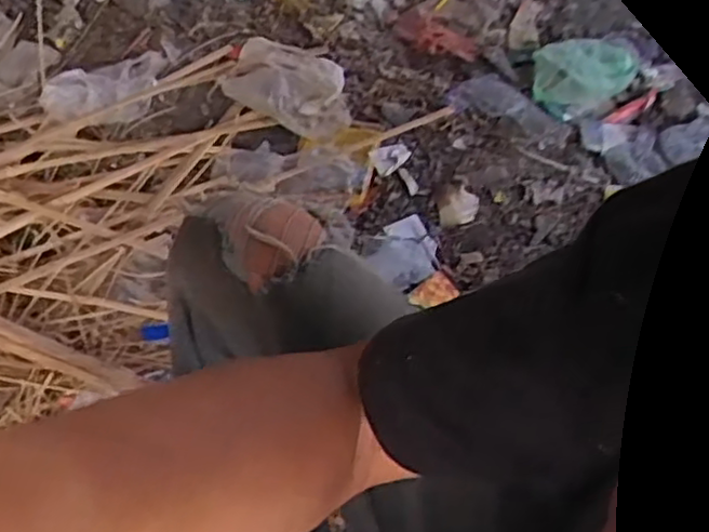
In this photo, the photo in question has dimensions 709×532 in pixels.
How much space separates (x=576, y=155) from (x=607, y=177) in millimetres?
64

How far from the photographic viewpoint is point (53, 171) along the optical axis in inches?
45.31

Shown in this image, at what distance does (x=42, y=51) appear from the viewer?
51.25 inches

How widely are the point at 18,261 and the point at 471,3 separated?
0.892 m

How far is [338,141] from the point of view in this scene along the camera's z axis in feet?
3.881

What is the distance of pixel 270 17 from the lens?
53.56 inches

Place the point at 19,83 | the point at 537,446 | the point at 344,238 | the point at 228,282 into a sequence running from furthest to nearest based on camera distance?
1. the point at 19,83
2. the point at 344,238
3. the point at 228,282
4. the point at 537,446

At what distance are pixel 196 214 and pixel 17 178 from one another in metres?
0.743

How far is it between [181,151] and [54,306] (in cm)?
31.2

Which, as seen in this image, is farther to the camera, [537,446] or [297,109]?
[297,109]

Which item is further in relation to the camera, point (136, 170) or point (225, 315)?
point (136, 170)

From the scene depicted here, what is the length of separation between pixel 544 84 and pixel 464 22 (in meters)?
0.211

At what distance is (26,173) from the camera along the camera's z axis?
1.143 m

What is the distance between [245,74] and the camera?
124.0cm

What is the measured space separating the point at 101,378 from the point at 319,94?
0.551 m

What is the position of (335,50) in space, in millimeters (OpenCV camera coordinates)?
(-33, -380, 1323)

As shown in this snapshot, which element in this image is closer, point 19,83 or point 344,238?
point 344,238

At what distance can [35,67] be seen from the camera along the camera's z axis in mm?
1283

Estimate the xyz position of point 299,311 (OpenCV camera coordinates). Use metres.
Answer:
(-0.037, 0.031, 0.506)

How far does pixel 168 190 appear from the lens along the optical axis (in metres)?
1.146

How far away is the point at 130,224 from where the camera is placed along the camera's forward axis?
111.3 centimetres

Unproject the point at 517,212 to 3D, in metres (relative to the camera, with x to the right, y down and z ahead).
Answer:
(0.245, -0.081, 1.129)

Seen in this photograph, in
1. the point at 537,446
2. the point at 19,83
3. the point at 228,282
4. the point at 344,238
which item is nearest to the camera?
the point at 537,446
